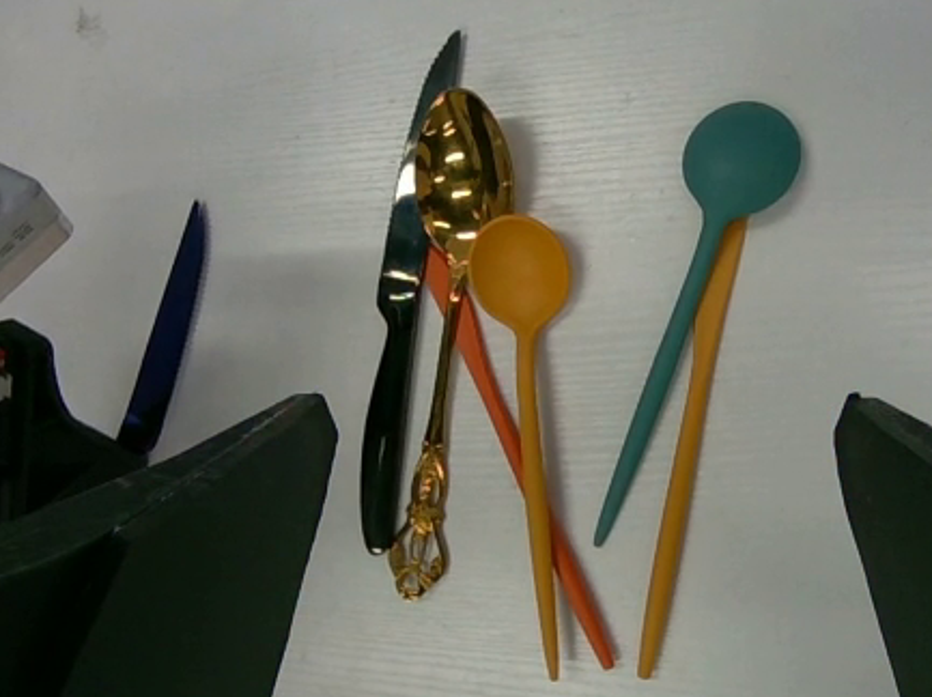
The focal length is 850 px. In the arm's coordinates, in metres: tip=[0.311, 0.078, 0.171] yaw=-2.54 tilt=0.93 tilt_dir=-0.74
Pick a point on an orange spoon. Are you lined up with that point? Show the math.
Orange spoon: pixel (521, 267)
Going straight down, the gripper lands at: (717, 371)
Gap right in the picture ≈ -0.073 m
Gap up in the picture ≈ 0.039 m
Picture right, in the arm's axes = (cos(yaw), sin(yaw)) = (cos(-2.54), sin(-2.54)) = (-0.824, -0.566)
Picture up, in the arm's axes = (-sin(yaw), cos(yaw)) = (0.566, -0.824)
Move = gap right × picture right + gap up × picture up = -0.073 × (-0.824, -0.566) + 0.039 × (0.566, -0.824) = (0.082, 0.009) m
Target = tip + move = (0.311, 0.078) + (0.082, 0.009) = (0.393, 0.087) m
Distance to move = √(0.082² + 0.009²) = 0.082 m
Lined up (within 0.02 m)? 0.082 ≥ 0.02, so no
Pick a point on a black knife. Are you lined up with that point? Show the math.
Black knife: pixel (405, 244)
Going straight down, the gripper lands at: (717, 371)
Gap right in the picture ≈ -0.127 m
Gap up in the picture ≈ 0.051 m
Picture right, in the arm's axes = (cos(yaw), sin(yaw)) = (cos(-2.54), sin(-2.54)) = (-0.824, -0.566)
Picture up, in the arm's axes = (-sin(yaw), cos(yaw)) = (0.566, -0.824)
Move = gap right × picture right + gap up × picture up = -0.127 × (-0.824, -0.566) + 0.051 × (0.566, -0.824) = (0.134, 0.030) m
Target = tip + move = (0.311, 0.078) + (0.134, 0.030) = (0.445, 0.108) m
Distance to move = √(0.134² + 0.030²) = 0.137 m
Lined up (within 0.02 m)? 0.137 ≥ 0.02, so no
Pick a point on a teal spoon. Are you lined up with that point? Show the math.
Teal spoon: pixel (741, 160)
Going straight down, the gripper lands at: (717, 371)
Gap right in the picture ≈ 0.010 m
Gap up in the picture ≈ 0.075 m
Picture right, in the arm's axes = (cos(yaw), sin(yaw)) = (cos(-2.54), sin(-2.54)) = (-0.824, -0.566)
Picture up, in the arm's axes = (-sin(yaw), cos(yaw)) = (0.566, -0.824)
Move = gap right × picture right + gap up × picture up = 0.010 × (-0.824, -0.566) + 0.075 × (0.566, -0.824) = (0.034, -0.067) m
Target = tip + move = (0.311, 0.078) + (0.034, -0.067) = (0.345, 0.011) m
Distance to move = √(0.034² + (-0.067)²) = 0.075 m
Lined up (within 0.02 m)? 0.075 ≥ 0.02, so no
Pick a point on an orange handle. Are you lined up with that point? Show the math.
Orange handle: pixel (440, 282)
Going straight down, the gripper lands at: (717, 371)
Gap right in the picture ≈ -0.112 m
Gap up in the picture ≈ 0.035 m
Picture right, in the arm's axes = (cos(yaw), sin(yaw)) = (cos(-2.54), sin(-2.54)) = (-0.824, -0.566)
Picture up, in the arm's axes = (-sin(yaw), cos(yaw)) = (0.566, -0.824)
Move = gap right × picture right + gap up × picture up = -0.112 × (-0.824, -0.566) + 0.035 × (0.566, -0.824) = (0.112, 0.035) m
Target = tip + move = (0.311, 0.078) + (0.112, 0.035) = (0.423, 0.113) m
Distance to move = √(0.112² + 0.035²) = 0.117 m
Lined up (within 0.02 m)? 0.117 ≥ 0.02, so no
